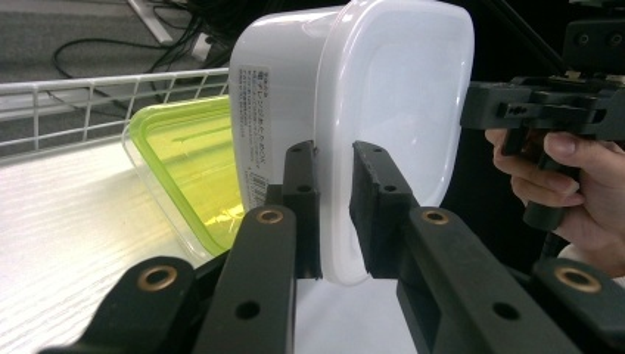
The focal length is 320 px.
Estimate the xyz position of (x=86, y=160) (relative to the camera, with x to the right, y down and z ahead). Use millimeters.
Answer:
(-142, -11, 199)

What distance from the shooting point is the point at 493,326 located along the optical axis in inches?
1.78

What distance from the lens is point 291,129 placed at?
5.39 inches

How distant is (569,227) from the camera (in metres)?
0.24

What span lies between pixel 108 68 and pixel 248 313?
1542mm

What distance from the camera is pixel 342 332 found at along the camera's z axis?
1.392 ft

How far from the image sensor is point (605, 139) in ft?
0.60

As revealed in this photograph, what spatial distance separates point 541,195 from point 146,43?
5.541ft

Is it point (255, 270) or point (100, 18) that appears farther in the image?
point (100, 18)

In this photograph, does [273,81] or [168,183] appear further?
[168,183]

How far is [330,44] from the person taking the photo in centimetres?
10.8

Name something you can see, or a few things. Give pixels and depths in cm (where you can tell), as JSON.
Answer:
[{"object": "green container", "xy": [187, 161], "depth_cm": 20.4}, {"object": "white container", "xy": [383, 89]}]

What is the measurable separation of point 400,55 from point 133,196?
0.18 metres

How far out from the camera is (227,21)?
158.9cm

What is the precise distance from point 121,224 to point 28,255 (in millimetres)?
43

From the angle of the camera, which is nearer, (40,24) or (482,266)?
(482,266)

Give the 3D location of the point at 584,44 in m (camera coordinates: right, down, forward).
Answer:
(0.185, -0.090, 0.216)

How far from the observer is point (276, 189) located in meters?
0.09
